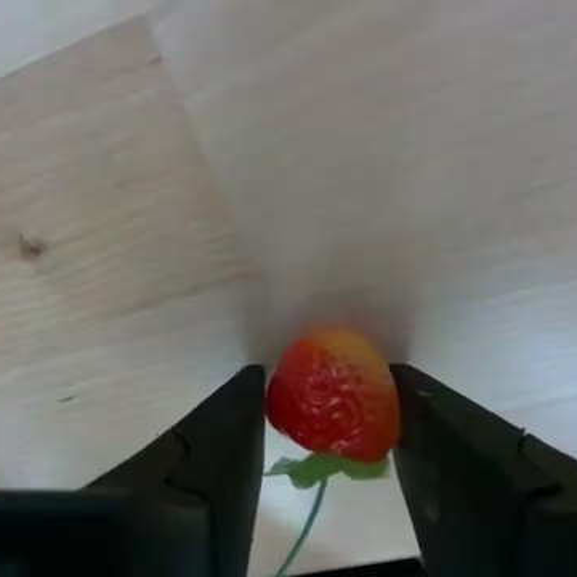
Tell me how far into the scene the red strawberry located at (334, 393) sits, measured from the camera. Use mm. 91 millimeters
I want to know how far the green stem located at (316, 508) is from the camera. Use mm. 132 millimeters
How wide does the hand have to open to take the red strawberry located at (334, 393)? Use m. 0.024 meters
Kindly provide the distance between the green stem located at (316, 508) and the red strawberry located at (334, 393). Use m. 0.056 meters
